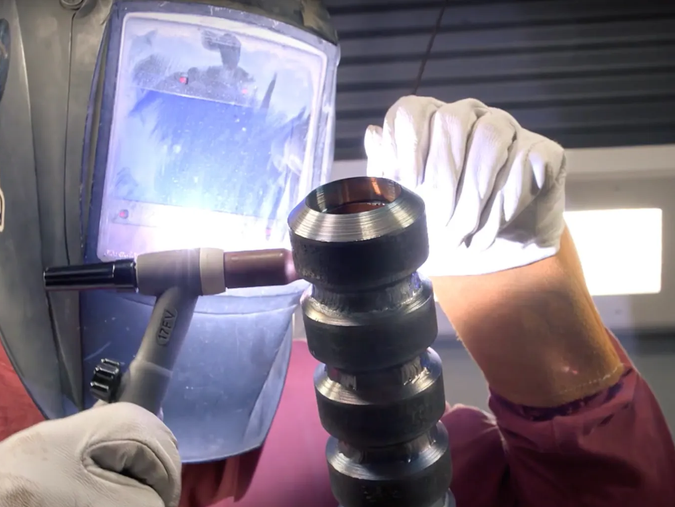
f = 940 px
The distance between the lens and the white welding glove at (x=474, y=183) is 0.514 m.
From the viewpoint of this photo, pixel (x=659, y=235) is 0.765 m away.
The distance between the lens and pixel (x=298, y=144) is 0.553 m.
